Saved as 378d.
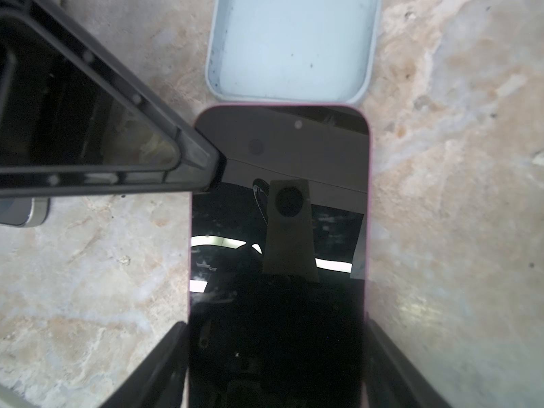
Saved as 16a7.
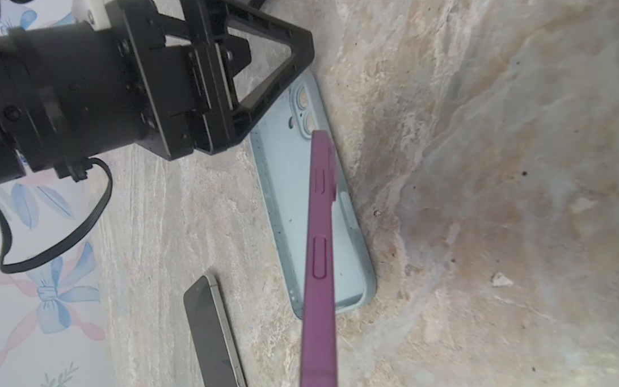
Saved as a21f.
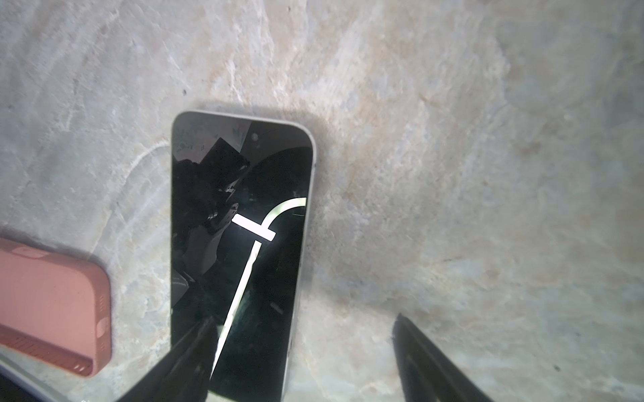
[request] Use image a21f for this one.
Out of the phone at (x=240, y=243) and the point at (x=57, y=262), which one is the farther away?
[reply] That would be the point at (x=57, y=262).
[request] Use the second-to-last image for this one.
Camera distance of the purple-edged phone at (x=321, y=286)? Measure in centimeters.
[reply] 10.4 cm.
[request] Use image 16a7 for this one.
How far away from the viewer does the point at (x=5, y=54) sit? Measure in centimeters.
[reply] Depth: 16.9 cm.
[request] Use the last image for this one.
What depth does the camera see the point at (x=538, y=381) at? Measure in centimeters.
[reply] 10.2 cm from the camera.
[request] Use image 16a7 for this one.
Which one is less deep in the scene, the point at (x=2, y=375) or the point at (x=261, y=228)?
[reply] It's the point at (x=261, y=228).
